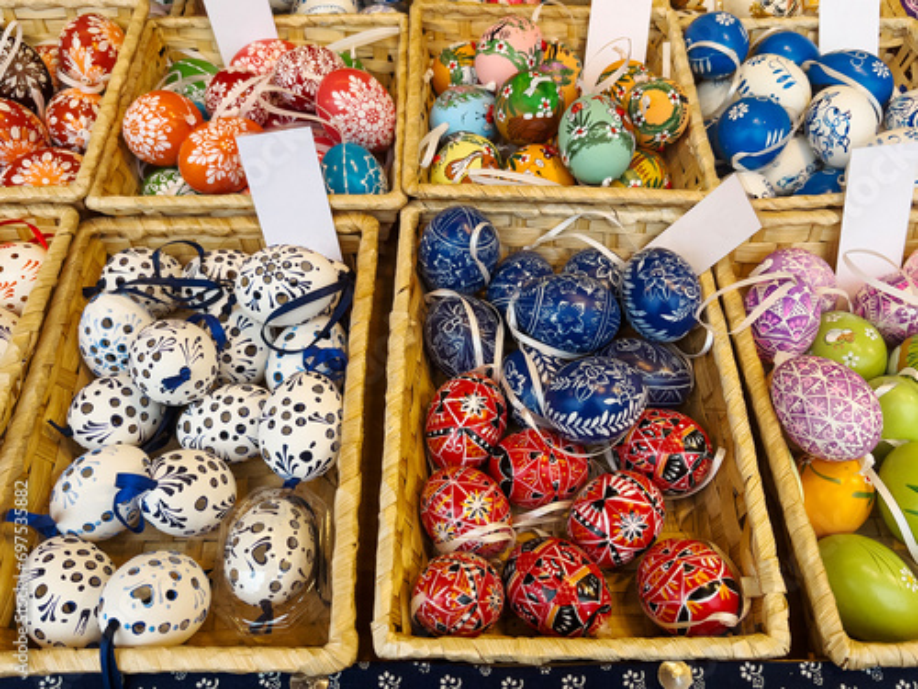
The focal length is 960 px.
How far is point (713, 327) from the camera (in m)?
0.536
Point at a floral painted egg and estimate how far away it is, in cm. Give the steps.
Pixel: (827, 408)
Endpoints: (775, 368), (874, 445)
Span in the image = sqrt((874 - 775)**2 + (445 - 368)**2) = 125 px
Real span ~ 6.4 cm
Depth = focal length * real span / span in the image = 960 * 6.4 / 125 = 49.2 cm
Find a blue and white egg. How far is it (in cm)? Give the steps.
Pixel: (155, 599)
Endpoints: (100, 621), (208, 581)
Span in the image = sqrt((208 - 100)**2 + (621 - 581)**2) = 115 px
Real span ~ 5.3 cm
Depth = focal length * real span / span in the image = 960 * 5.3 / 115 = 44.2 cm
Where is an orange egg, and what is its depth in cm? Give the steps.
Pixel: (215, 155)
Endpoints: (197, 190), (235, 118)
Span in the image = sqrt((235 - 197)**2 + (190 - 118)**2) = 81 px
Real span ~ 5.0 cm
Depth = focal length * real span / span in the image = 960 * 5.0 / 81 = 59.3 cm
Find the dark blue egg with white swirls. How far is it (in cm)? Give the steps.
Pixel: (595, 399)
Endpoints: (546, 412), (645, 386)
Span in the image = sqrt((645 - 546)**2 + (412 - 386)**2) = 102 px
Real span ~ 5.3 cm
Depth = focal length * real span / span in the image = 960 * 5.3 / 102 = 49.9 cm
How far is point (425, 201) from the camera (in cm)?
58.4
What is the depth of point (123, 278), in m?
0.562
